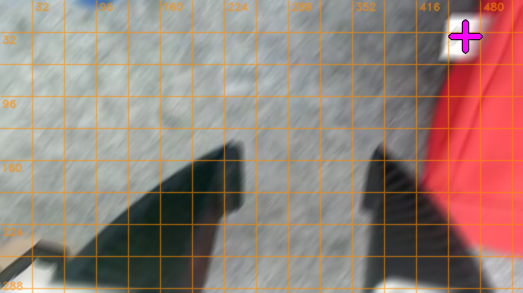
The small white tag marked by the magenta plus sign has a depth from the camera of 145 millimeters.
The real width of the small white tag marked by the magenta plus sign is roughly 13 millimeters.
